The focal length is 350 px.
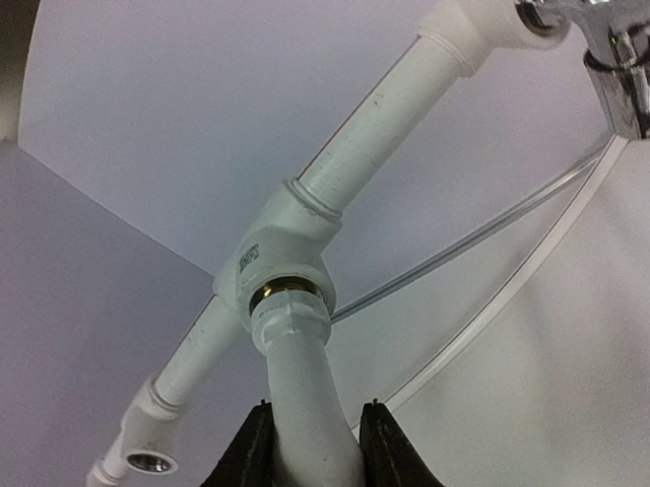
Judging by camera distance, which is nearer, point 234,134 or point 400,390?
point 400,390

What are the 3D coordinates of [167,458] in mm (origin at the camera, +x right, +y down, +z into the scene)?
(-91, 129, 171)

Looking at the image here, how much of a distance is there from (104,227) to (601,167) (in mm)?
1017

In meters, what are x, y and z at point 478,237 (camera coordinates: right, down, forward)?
(0.300, -0.012, 0.605)

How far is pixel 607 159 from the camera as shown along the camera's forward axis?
0.395m

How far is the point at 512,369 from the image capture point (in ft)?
1.320

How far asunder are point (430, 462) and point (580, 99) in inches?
23.42

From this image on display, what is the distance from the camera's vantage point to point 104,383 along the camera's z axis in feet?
1.909

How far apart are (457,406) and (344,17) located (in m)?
0.573

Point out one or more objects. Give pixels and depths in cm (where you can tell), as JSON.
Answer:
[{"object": "shiny silver faucet", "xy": [614, 61]}, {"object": "white plastic faucet", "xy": [300, 355], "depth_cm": 10.1}]

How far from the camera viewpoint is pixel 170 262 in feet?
2.726

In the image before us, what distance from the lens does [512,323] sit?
0.444 metres

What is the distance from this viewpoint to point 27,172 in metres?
0.650

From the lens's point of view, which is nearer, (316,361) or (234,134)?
(316,361)

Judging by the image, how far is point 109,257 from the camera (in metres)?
0.725

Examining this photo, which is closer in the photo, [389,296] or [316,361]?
[316,361]

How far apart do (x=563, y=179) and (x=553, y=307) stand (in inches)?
9.47

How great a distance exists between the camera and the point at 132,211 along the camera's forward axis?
763 millimetres
